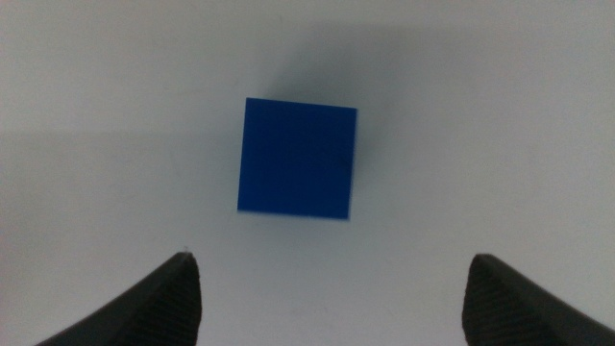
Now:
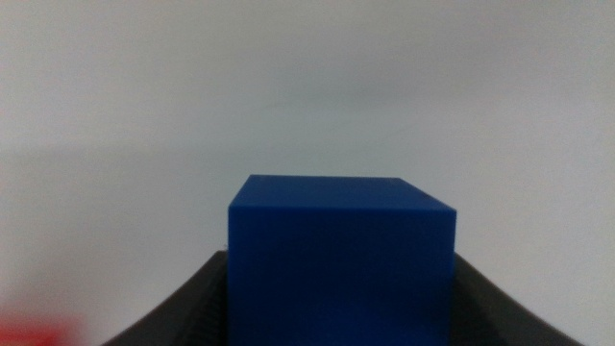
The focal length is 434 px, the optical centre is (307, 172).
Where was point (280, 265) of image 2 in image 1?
moved
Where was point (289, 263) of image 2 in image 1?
moved
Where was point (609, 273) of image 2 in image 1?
hidden
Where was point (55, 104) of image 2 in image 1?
out of view
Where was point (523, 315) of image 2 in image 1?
on the gripper
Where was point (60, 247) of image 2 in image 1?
out of view
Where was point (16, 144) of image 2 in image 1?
out of view
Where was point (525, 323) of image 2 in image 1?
on the gripper
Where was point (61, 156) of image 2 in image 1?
out of view
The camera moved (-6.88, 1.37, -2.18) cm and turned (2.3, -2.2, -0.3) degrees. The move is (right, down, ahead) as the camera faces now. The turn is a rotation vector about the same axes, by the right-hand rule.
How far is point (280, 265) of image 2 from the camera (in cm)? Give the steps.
In image 1: it moved, so can't triangulate
Depth by eye ≈ 11.5 cm
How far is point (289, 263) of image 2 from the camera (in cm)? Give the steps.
In image 1: it moved, so can't triangulate
Depth by eye ≈ 11.5 cm
